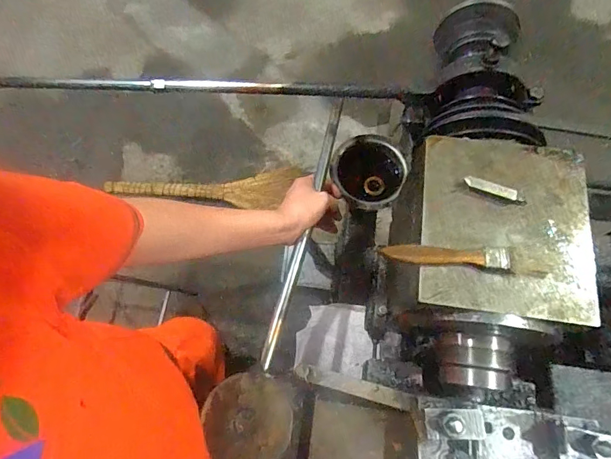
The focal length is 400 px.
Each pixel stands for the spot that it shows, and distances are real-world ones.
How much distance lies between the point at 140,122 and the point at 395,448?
1500mm

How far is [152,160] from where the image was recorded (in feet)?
5.28

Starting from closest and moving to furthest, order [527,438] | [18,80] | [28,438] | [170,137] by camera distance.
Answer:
1. [28,438]
2. [527,438]
3. [18,80]
4. [170,137]

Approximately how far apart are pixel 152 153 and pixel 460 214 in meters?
1.47

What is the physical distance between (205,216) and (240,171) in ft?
3.86

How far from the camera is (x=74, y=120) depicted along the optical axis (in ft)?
4.85

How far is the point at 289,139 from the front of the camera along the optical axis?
1.63 meters

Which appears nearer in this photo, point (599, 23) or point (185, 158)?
point (185, 158)

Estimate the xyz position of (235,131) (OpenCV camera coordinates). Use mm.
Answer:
(-278, -388, 1588)

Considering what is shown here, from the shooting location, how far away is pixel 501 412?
0.41m

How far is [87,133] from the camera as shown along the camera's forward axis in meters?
1.51

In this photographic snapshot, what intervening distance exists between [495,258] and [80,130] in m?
1.56

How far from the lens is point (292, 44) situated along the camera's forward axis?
1.83m

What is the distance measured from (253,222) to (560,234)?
1.046ft

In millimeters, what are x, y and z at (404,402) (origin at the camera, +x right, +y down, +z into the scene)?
(107, 187, 434)

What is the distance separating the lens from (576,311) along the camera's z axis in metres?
0.35

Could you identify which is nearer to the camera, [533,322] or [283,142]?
[533,322]

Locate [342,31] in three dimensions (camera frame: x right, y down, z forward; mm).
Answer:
(187, -1014, 2058)

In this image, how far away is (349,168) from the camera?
0.69m

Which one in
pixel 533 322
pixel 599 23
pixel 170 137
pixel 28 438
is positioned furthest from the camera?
pixel 599 23

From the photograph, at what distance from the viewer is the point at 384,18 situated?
202.2cm

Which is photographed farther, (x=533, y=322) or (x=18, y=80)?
(x=18, y=80)

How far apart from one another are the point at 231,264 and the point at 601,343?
41.59 inches
